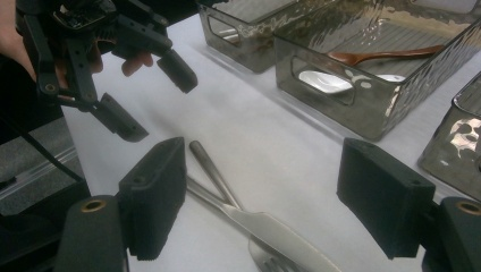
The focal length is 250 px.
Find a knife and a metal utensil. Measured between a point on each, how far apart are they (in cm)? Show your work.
Knife: at (262, 226), depth ~ 20.6 cm
Metal utensil: at (271, 261), depth ~ 19.1 cm
Difference in the image plane ~ 2.3 cm
Depth difference = 20.6 - 19.1 = 1.5 cm
Total distance = sqrt(difference in the image plane**2 + depth difference**2) = sqrt(2.3**2 + 1.5**2) = 2.7 cm
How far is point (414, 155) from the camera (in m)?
0.239
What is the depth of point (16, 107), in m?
1.208
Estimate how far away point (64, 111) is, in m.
0.376
